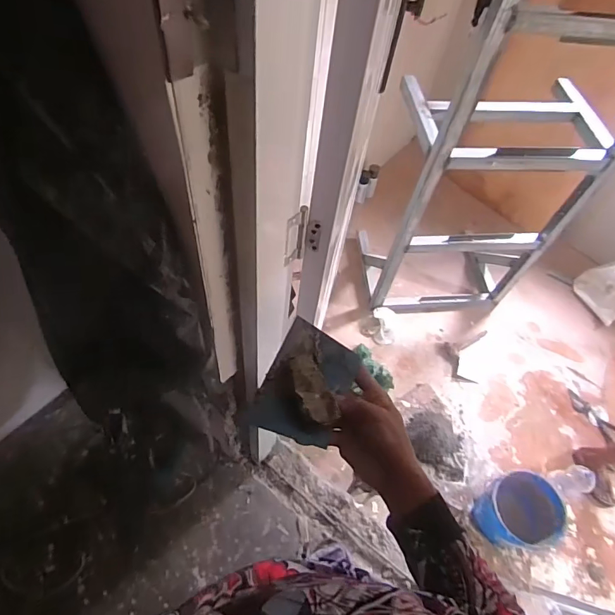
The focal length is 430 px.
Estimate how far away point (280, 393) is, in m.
0.475
